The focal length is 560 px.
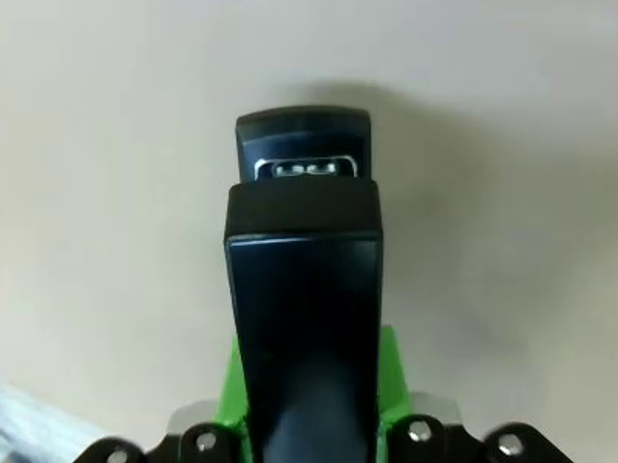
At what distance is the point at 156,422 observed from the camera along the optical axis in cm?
28.0

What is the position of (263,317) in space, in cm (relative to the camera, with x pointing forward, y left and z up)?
(10.5, 0.8, -1.6)

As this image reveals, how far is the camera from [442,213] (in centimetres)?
17.5

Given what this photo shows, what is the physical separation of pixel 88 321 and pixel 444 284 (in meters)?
0.17

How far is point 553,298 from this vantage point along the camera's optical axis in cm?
17.5

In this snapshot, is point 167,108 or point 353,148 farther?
point 167,108

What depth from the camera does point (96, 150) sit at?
207 millimetres

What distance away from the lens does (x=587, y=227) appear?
161mm

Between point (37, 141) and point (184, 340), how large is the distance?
0.11m

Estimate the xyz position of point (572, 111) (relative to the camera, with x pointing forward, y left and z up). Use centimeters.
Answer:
(14.7, -7.6, 3.4)

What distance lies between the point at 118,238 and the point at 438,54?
5.80 inches

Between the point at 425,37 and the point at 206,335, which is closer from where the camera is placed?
the point at 425,37

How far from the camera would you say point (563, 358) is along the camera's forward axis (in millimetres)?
184

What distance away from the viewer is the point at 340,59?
16.2 cm

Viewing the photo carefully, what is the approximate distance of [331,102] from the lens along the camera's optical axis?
16.9 centimetres

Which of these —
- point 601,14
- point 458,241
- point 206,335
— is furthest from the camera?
point 206,335

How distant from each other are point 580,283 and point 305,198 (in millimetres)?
112

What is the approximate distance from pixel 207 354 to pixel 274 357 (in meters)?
0.14

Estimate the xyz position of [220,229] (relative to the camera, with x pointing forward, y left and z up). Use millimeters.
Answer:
(206, 33, 1)

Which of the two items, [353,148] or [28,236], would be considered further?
[28,236]

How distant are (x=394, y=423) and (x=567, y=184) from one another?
0.09 metres

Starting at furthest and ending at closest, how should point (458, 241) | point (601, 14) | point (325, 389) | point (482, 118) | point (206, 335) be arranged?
1. point (206, 335)
2. point (458, 241)
3. point (482, 118)
4. point (601, 14)
5. point (325, 389)

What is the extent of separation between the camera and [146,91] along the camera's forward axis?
18.7cm
